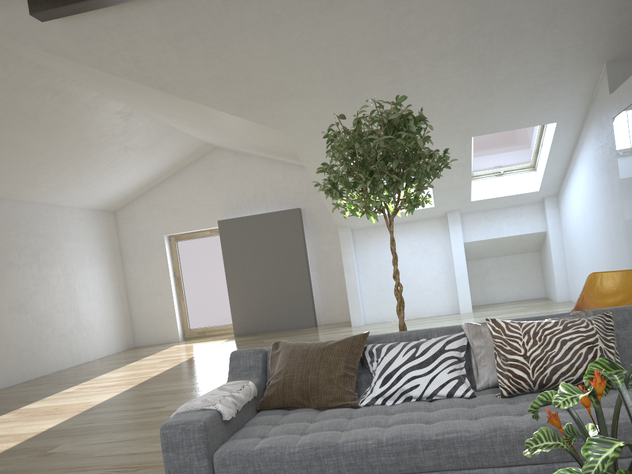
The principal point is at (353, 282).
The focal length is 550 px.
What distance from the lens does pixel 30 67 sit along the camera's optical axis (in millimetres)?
5925

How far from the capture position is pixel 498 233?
30.0 feet

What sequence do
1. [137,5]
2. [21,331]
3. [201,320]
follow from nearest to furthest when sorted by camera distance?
[137,5] < [21,331] < [201,320]

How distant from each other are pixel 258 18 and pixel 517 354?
4091mm

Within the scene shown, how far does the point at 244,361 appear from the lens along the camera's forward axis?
2.99 meters

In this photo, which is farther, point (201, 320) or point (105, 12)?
point (201, 320)

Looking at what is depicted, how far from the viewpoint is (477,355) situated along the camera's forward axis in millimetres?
2641

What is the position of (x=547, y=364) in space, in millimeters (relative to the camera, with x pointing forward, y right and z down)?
(2331, 822, 349)

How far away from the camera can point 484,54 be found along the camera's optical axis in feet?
18.6

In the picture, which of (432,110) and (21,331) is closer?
(432,110)

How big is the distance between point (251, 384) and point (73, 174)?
24.4 feet

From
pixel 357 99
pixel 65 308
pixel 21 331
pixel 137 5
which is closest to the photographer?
pixel 137 5

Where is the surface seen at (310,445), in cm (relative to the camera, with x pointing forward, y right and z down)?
(213, -17, 64)

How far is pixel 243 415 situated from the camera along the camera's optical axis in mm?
2591

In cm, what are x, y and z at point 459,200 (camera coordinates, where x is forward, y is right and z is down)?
(872, 168, -131)

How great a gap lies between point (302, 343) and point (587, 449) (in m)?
1.95

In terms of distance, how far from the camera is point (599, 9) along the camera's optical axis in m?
5.19

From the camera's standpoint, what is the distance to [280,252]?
10.3 metres

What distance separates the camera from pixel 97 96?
7062 millimetres

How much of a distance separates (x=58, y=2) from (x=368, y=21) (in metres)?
2.64

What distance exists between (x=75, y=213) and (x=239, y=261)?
3.01 metres

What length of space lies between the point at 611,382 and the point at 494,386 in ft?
4.39

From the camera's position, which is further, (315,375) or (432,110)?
(432,110)
